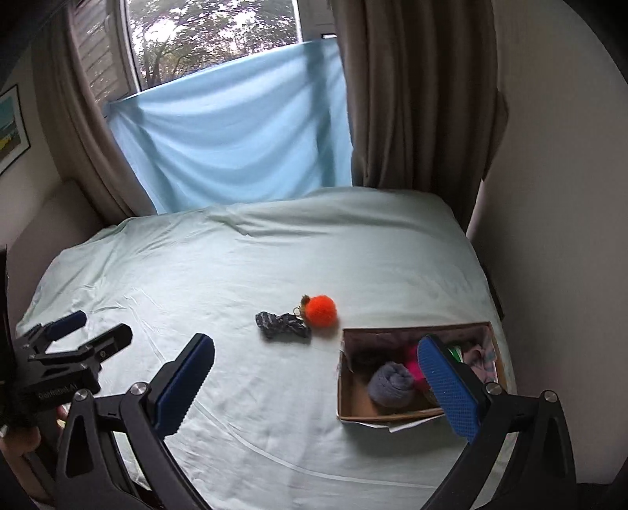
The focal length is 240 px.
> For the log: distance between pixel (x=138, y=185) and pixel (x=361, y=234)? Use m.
About 1.199 m
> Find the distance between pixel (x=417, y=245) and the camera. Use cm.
About 66.1 cm
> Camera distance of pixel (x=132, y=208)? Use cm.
About 102.7 cm
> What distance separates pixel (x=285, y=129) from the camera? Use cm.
About 90.6 cm
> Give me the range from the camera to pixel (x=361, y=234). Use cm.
About 71.9 cm
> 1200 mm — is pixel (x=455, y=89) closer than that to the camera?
Yes
